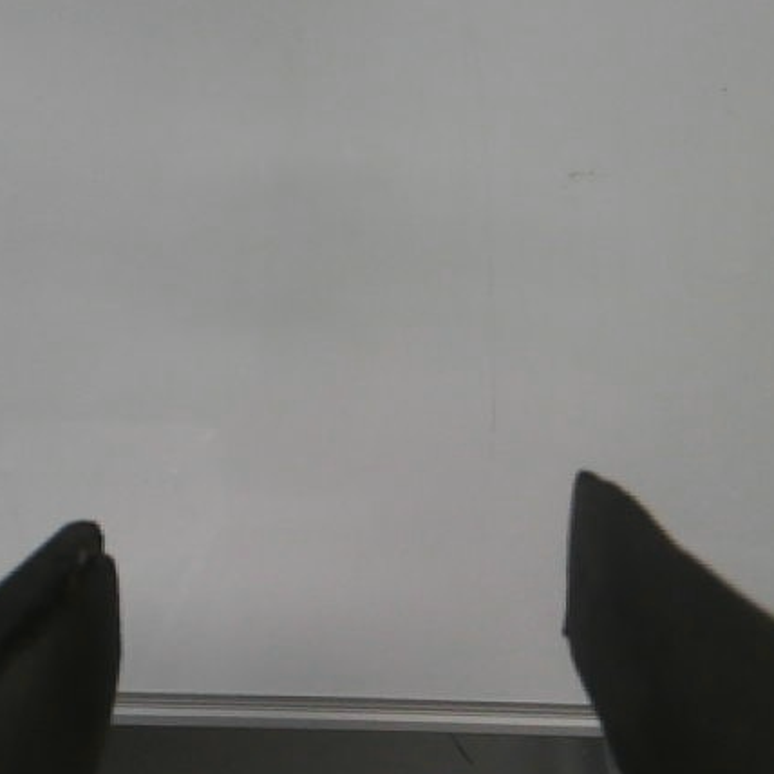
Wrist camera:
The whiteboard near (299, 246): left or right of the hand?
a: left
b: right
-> a
